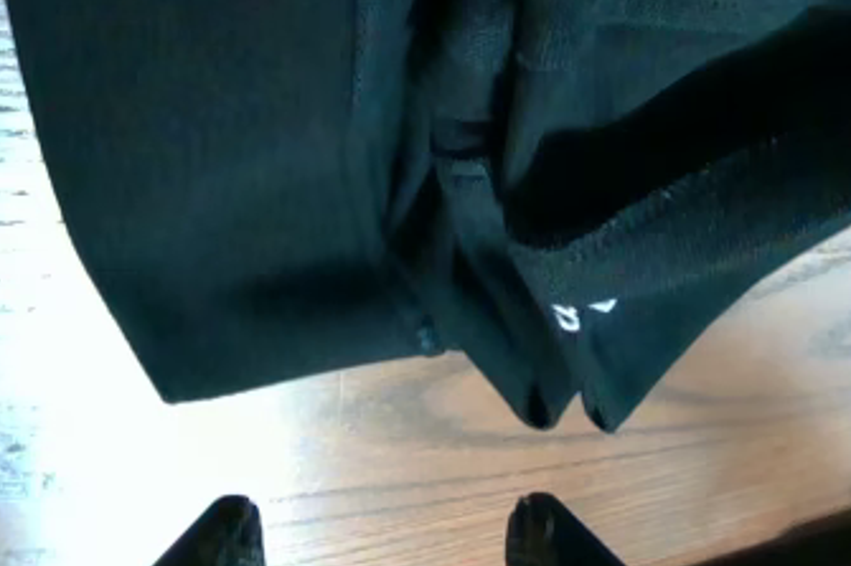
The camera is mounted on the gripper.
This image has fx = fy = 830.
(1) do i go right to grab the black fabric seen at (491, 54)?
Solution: Yes
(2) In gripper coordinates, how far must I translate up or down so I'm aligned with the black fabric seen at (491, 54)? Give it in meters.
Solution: 0.033 m up
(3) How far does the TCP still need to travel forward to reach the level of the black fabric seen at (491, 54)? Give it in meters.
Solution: 0.097 m
